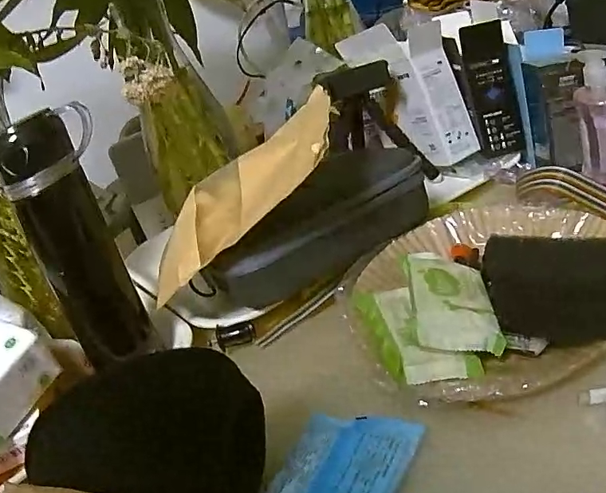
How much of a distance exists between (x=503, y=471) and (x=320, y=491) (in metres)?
0.104

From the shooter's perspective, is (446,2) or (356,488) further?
(446,2)

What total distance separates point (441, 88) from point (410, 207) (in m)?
0.196

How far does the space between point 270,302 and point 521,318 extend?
0.701ft

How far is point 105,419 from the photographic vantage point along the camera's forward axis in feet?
0.935

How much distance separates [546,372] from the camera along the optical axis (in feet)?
1.127

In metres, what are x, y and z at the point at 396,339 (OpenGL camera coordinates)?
(0.061, -0.060, -0.382)

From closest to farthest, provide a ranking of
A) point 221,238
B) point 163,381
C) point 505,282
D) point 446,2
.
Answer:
1. point 163,381
2. point 505,282
3. point 221,238
4. point 446,2

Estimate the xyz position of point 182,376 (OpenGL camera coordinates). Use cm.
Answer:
(-6.4, -6.7, -30.9)

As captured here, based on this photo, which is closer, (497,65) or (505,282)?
(505,282)

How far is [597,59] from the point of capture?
521mm

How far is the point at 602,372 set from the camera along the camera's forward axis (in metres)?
0.336

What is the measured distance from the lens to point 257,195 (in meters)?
0.480

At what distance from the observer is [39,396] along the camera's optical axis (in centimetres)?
44.2

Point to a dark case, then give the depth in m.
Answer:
[297,214], 0.498 m

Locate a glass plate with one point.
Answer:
[537,381]

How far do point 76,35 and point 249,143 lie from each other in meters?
0.272

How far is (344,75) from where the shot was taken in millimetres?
633

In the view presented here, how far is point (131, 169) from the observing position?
0.887 meters
